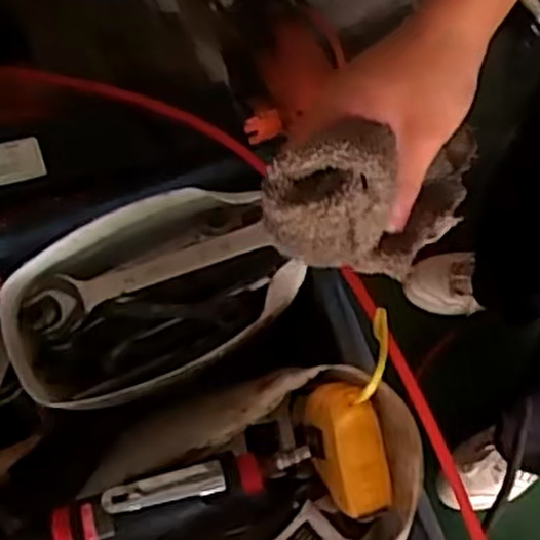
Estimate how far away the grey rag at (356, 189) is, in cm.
42.0
